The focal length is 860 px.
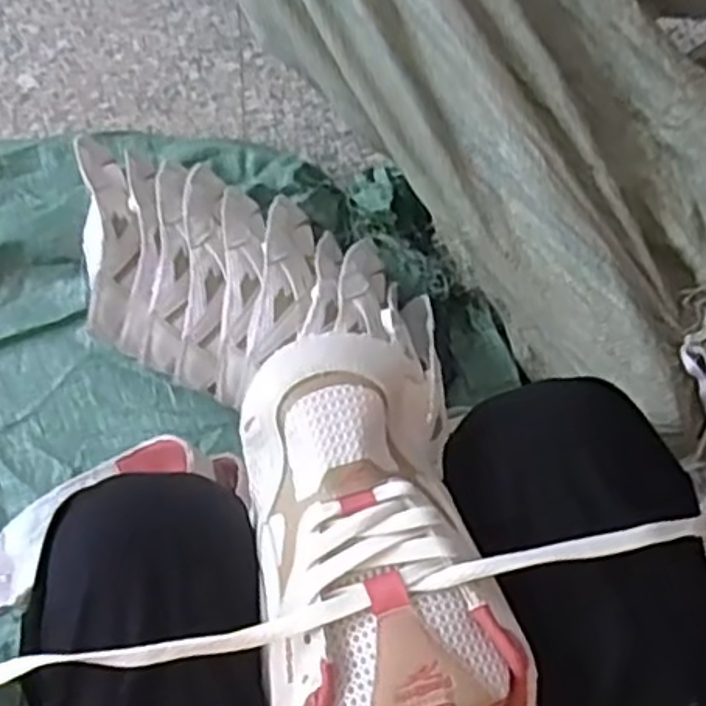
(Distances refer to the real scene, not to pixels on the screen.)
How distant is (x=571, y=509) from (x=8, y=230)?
0.67m

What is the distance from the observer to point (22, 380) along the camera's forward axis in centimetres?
82.8

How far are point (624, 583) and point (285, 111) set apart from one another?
0.71 m

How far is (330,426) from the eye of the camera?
376mm

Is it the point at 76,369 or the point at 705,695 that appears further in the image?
the point at 76,369

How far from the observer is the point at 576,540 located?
367mm

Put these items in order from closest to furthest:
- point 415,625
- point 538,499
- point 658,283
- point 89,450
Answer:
1. point 415,625
2. point 538,499
3. point 658,283
4. point 89,450

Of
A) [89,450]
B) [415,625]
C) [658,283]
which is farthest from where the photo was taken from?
[89,450]

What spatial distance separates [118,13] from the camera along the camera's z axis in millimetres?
982

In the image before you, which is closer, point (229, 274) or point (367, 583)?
point (367, 583)

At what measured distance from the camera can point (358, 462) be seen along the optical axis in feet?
1.21

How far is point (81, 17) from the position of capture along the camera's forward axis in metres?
0.97

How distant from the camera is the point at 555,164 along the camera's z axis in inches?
26.89

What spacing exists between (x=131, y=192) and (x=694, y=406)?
0.51 m

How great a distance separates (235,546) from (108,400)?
47.9 centimetres

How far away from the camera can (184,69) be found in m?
0.97

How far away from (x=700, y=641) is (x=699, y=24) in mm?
563

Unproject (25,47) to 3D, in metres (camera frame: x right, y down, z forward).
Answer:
(-0.346, -0.319, 0.958)

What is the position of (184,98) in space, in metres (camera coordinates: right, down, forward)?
(-0.179, -0.266, 0.953)

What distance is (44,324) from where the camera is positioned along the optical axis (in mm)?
843

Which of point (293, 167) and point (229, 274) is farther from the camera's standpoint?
point (293, 167)

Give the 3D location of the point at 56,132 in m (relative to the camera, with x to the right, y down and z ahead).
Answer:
(-0.306, -0.224, 0.926)

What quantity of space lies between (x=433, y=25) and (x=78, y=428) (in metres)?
0.47
